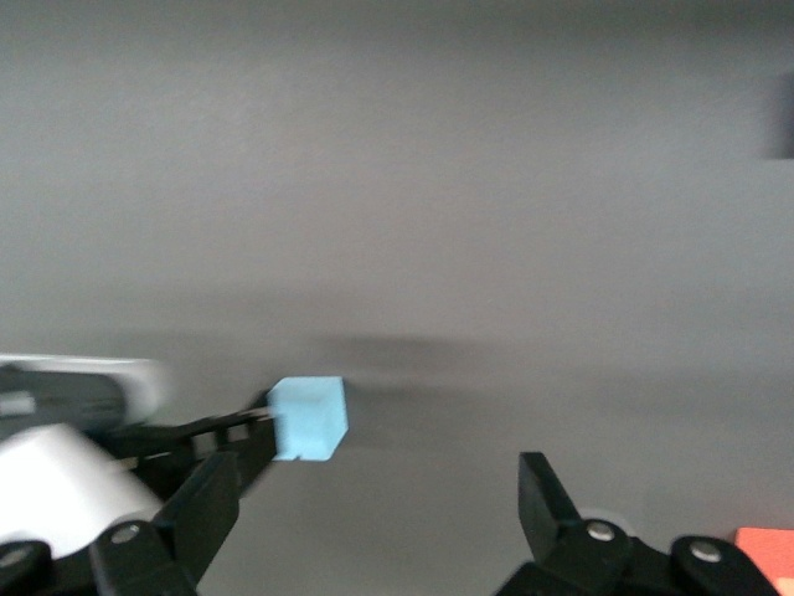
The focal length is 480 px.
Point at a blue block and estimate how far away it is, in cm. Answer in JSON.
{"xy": [308, 421], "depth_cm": 42.0}
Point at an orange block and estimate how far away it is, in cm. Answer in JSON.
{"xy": [766, 546], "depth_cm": 43.6}
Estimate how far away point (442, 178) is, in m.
0.42
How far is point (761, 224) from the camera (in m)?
0.39
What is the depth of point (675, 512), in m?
0.46
